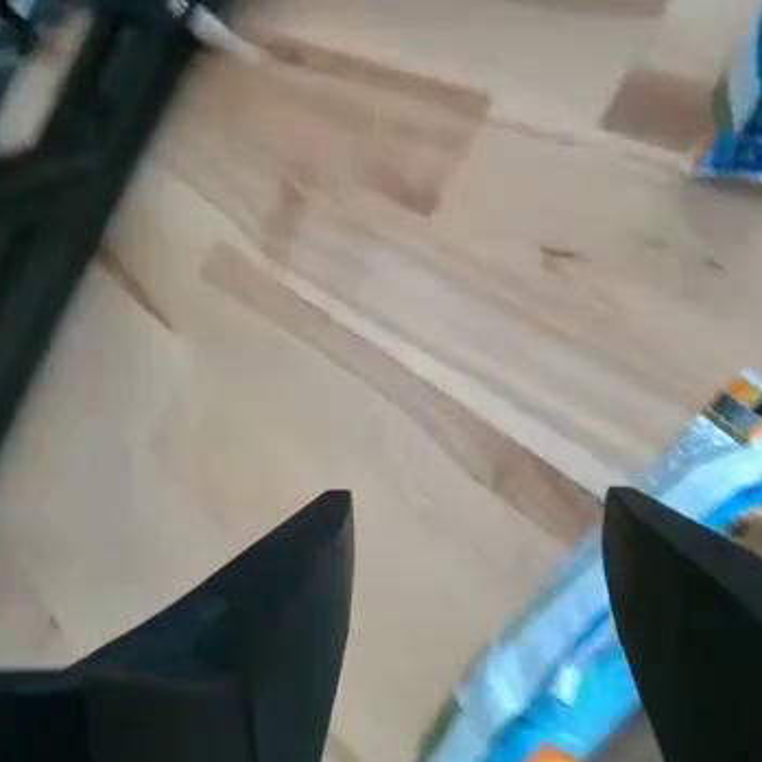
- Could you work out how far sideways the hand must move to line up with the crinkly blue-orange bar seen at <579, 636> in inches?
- 1 in to the right.
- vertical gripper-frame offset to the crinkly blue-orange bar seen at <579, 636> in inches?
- 2 in down.
